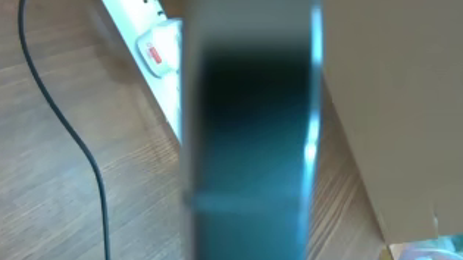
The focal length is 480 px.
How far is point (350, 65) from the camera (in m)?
0.860
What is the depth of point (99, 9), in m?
0.492
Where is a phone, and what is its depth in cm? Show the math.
Pixel: (253, 179)
Edge pixels: (190, 200), (307, 202)
Size in the image = sqrt((307 - 190)^2 + (202 - 200)^2) = 117 px
Actual size ≈ 1.2 cm
Depth = focal length * actual size / size in the image = 480 * 1.2 / 117 = 4.9 cm
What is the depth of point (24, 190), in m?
0.392
